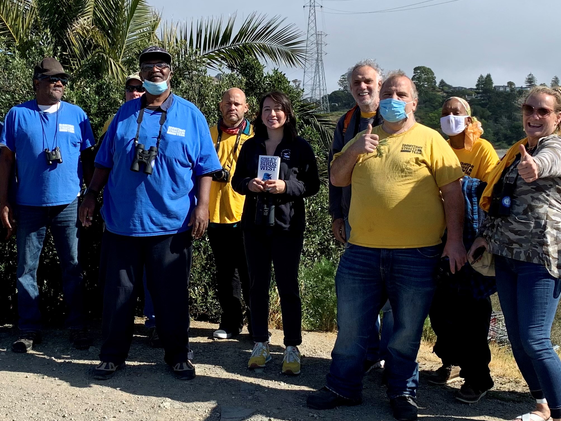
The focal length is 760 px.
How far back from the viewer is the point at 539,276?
13.1ft

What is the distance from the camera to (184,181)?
507 centimetres

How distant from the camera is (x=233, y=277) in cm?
606

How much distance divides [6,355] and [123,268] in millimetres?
1305

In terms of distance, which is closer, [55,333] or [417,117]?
[417,117]

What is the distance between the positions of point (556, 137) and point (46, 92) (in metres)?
3.54

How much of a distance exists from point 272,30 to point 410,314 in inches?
281

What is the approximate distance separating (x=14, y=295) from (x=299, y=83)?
474 centimetres

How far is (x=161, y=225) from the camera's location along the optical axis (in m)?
5.01

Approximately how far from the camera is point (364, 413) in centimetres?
464

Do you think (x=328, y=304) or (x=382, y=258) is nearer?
(x=382, y=258)

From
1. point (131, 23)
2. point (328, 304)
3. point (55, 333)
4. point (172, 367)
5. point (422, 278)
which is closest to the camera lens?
point (422, 278)

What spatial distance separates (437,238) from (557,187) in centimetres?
70

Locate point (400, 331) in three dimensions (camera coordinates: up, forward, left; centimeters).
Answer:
(-71, 454, -70)

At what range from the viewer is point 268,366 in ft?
18.1

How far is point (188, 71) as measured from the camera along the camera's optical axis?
7.93 m

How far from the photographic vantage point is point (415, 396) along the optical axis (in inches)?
191

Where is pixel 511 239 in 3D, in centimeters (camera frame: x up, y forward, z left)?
(-15, 405, -120)

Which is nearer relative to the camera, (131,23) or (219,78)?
(219,78)

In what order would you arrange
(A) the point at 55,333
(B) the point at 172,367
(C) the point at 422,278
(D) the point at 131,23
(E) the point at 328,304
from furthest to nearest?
(D) the point at 131,23 → (E) the point at 328,304 → (A) the point at 55,333 → (B) the point at 172,367 → (C) the point at 422,278

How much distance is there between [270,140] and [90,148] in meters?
1.46

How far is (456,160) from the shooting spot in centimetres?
428

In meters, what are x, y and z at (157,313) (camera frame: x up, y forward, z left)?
(-0.71, 5.21, 0.85)
